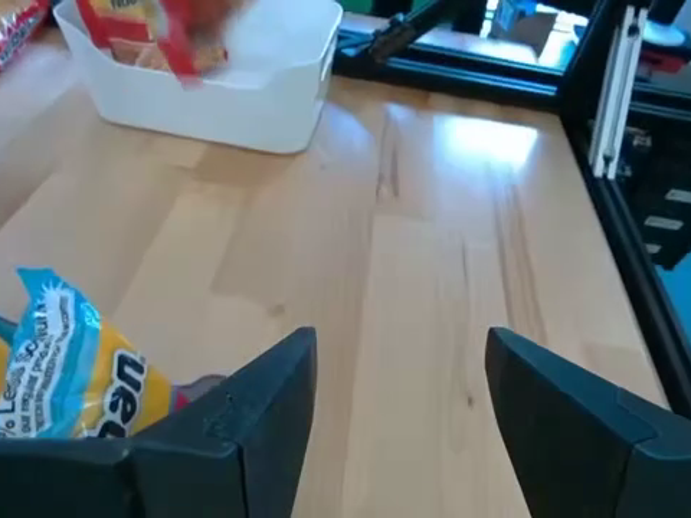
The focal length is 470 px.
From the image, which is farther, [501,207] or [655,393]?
[501,207]

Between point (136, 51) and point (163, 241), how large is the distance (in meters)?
0.18

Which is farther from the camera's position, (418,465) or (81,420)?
(418,465)

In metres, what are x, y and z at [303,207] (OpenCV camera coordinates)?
(-0.031, -0.038, 0.349)

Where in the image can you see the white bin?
[225,78]

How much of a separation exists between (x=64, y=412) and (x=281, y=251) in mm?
207

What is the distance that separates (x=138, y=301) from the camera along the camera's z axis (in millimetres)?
276

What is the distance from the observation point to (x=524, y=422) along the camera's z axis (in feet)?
0.28

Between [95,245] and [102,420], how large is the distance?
21.3 cm

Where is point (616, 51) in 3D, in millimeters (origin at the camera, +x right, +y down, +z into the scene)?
(250, -191, 420)

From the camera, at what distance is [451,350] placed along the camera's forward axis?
0.28 m

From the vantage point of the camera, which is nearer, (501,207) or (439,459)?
(439,459)

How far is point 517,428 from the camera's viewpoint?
3.45 inches

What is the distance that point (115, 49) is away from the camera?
1.215 feet

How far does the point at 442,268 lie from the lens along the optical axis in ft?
1.06

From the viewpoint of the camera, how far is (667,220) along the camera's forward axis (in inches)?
22.06

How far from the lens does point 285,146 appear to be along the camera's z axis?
0.38m

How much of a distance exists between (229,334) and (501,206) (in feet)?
0.79
